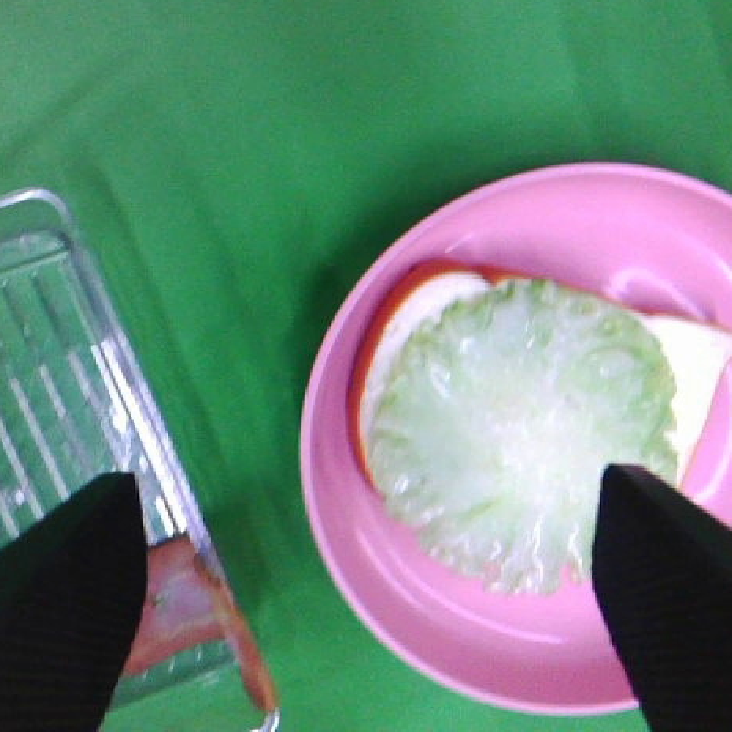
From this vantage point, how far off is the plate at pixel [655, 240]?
Somewhere near 29.5 cm.
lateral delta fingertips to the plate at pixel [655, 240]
From here, 11.2 cm to the right.
